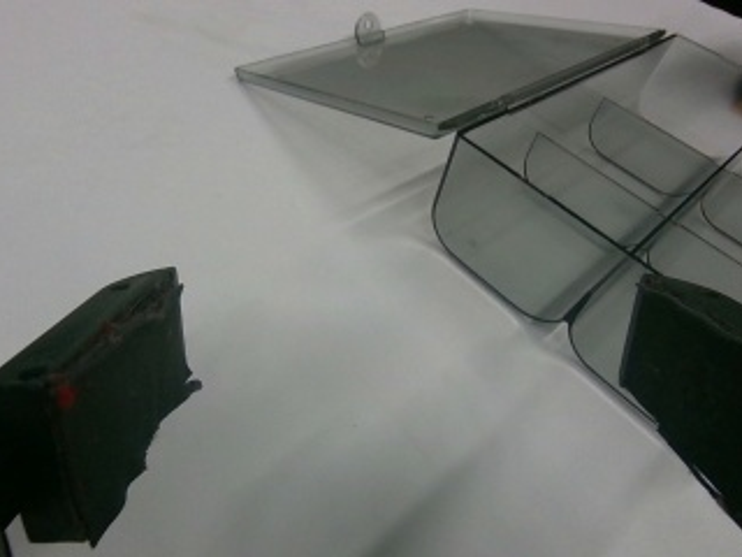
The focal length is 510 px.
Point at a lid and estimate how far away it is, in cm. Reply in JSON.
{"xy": [423, 75], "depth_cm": 27.0}
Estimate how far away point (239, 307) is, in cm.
15.7
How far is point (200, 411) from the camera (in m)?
0.134
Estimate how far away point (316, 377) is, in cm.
14.6
